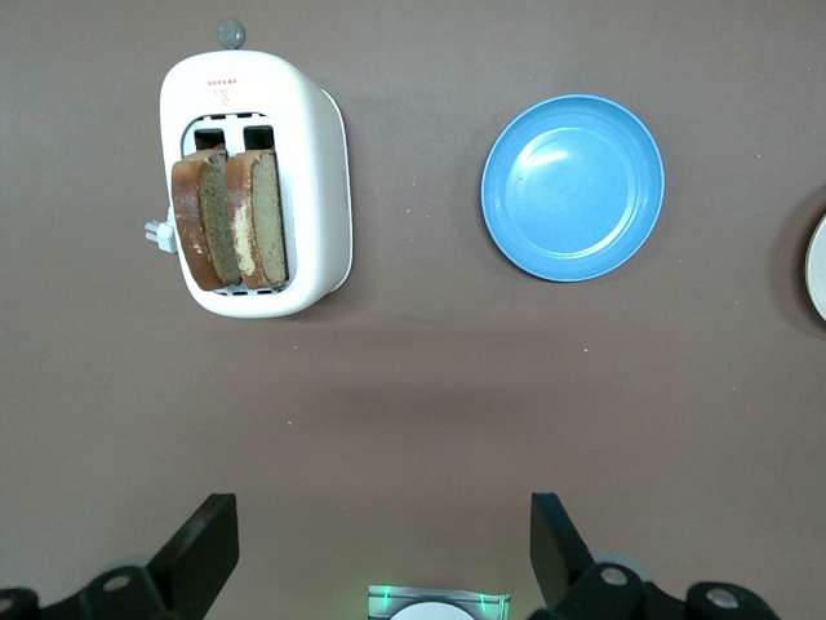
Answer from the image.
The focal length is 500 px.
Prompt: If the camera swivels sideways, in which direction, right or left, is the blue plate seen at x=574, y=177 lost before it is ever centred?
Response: Left

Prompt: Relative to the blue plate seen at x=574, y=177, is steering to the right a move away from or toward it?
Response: Toward

